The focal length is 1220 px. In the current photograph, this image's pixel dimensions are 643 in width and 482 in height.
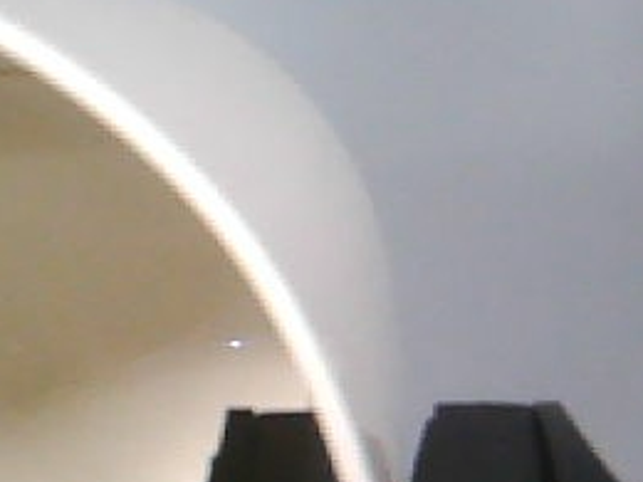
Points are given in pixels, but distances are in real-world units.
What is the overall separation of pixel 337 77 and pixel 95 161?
3.724 ft

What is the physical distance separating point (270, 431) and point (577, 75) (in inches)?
46.86

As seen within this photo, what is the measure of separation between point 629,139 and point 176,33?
1.13 m

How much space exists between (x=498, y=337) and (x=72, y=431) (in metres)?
0.99

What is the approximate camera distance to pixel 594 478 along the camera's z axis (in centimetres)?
9.8

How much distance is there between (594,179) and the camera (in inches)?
47.09

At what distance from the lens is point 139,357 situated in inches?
6.96

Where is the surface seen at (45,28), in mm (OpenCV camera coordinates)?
(-22, -17, 98)

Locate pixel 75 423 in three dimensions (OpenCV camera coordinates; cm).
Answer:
(-3.5, 2.6, 17.8)

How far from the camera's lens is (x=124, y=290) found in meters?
0.18

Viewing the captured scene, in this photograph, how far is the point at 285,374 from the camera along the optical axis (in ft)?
0.56

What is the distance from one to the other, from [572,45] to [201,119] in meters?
1.21

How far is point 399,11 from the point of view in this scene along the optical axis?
4.315 ft

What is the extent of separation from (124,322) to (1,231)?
0.070 feet

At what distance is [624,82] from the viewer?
123.6 centimetres

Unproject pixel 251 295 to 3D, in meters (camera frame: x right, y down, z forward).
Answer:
(-0.010, 0.008, 0.172)

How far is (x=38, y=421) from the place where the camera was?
179mm

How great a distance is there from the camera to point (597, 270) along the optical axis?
115.8 centimetres
